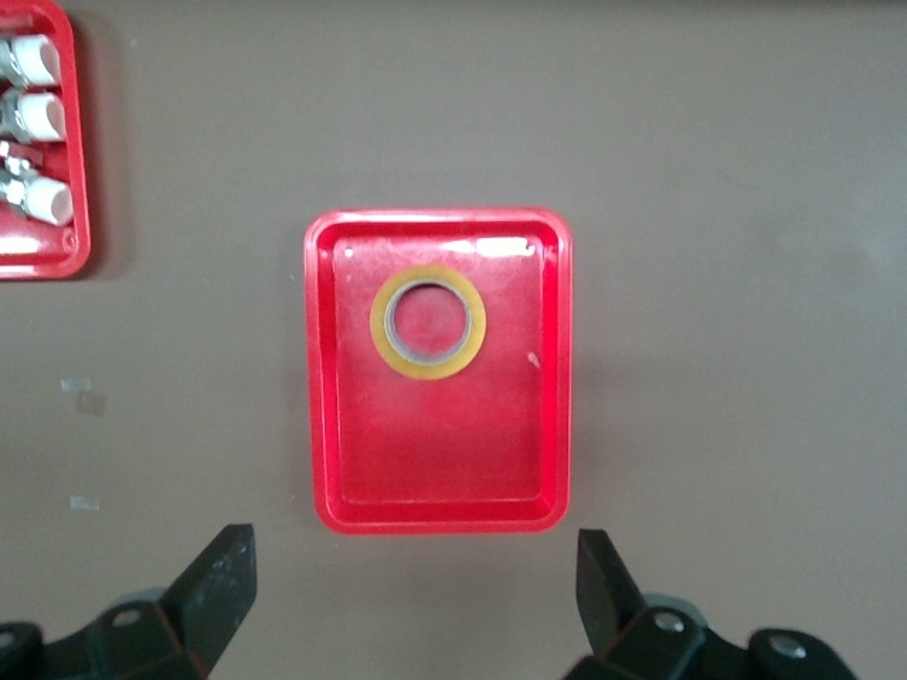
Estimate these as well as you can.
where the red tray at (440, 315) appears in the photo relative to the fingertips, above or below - above
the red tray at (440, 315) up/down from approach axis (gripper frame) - 1.6 inches up
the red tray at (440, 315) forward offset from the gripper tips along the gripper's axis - 16.5 inches
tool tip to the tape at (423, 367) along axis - 14.7 inches
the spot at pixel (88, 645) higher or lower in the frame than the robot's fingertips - lower
